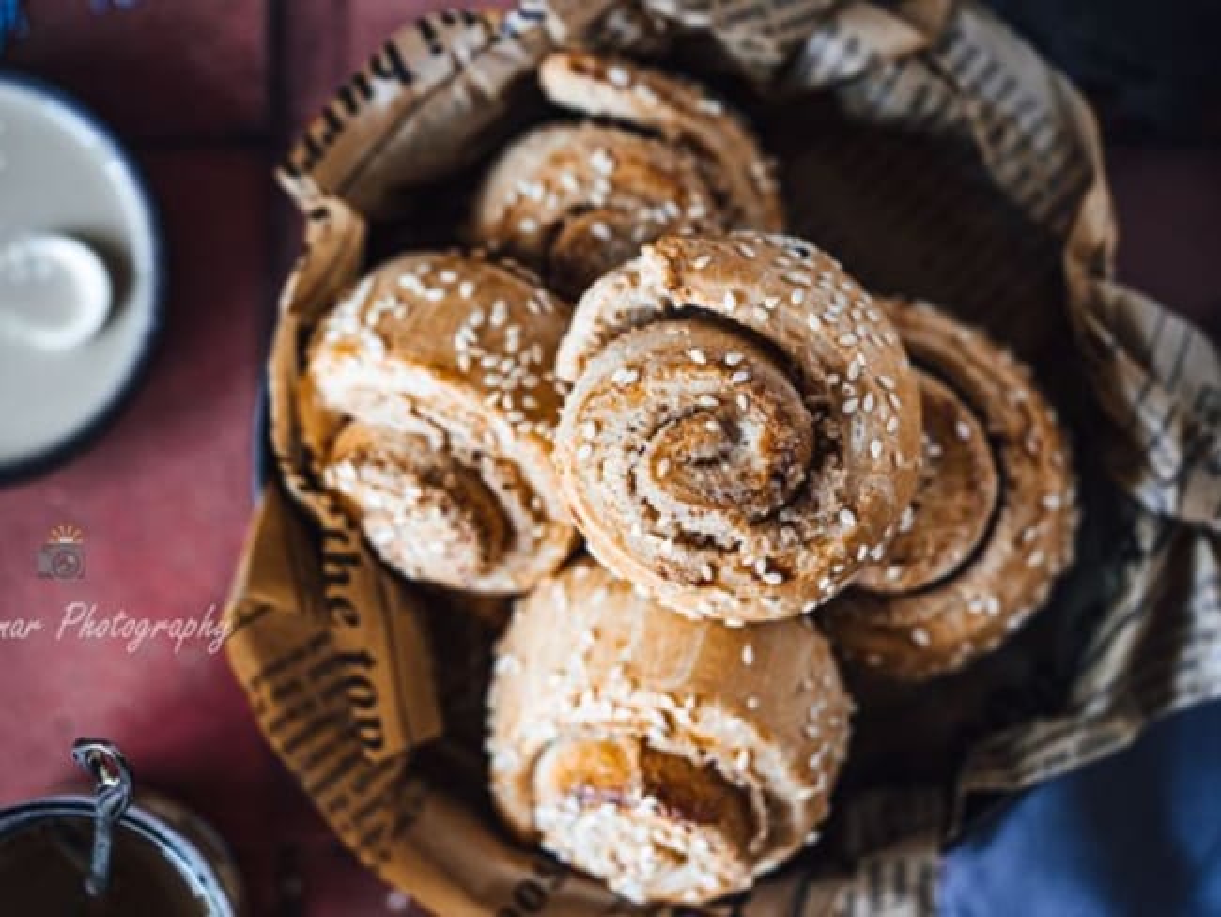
Any idea how wide the swirl pastry near <735, 425> is? Round it.
3 in
How far is the swirl pastry near <735, 425> from where the picture was taken?
Options: 29 in | 12 in | 19 in
19 in
